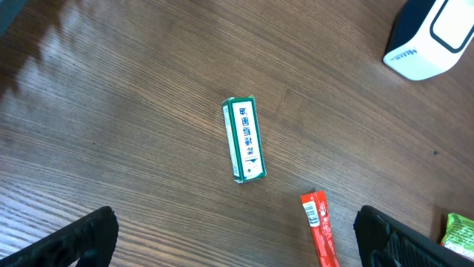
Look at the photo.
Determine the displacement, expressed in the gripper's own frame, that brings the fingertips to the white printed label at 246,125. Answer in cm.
Right 1.0 cm, down 3.9 cm, forward 17.8 cm.
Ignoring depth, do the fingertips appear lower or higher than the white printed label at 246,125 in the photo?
Lower.
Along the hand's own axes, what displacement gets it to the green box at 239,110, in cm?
Right 0.2 cm, down 2.3 cm, forward 18.4 cm.
